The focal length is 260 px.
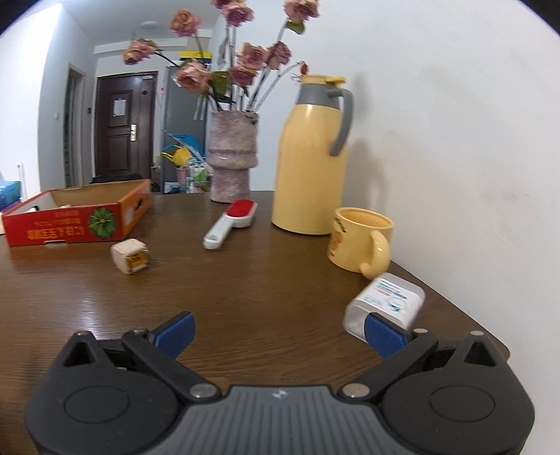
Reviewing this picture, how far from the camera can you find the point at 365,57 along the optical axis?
0.48 meters

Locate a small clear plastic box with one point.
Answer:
(385, 306)

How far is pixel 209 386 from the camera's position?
0.06m

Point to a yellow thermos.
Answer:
(310, 158)

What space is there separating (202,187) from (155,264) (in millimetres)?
1986

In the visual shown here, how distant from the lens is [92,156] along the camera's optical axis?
3.60 m

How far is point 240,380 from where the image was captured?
0.661ft

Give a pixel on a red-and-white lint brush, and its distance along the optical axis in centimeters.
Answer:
(231,224), 48.6 centimeters

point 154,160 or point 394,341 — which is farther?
point 154,160

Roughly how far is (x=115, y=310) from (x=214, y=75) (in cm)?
55.4

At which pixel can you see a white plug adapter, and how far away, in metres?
(131, 261), 0.320 metres

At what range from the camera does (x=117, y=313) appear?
25.0 centimetres

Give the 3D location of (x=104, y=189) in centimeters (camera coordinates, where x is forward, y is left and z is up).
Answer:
(55.5, 46.3, 16.6)

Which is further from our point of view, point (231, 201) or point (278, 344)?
point (231, 201)

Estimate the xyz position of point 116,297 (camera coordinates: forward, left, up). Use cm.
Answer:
(27.5, 20.6, -5.6)

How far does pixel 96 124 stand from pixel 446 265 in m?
5.35

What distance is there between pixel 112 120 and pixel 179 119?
86.73 inches

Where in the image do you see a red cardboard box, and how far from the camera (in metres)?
(70, 226), 0.368 metres

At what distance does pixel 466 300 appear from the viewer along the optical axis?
0.35m

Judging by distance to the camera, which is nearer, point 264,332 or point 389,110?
point 264,332

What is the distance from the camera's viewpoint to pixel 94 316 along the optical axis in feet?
0.77

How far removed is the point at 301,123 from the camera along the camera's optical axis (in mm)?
445
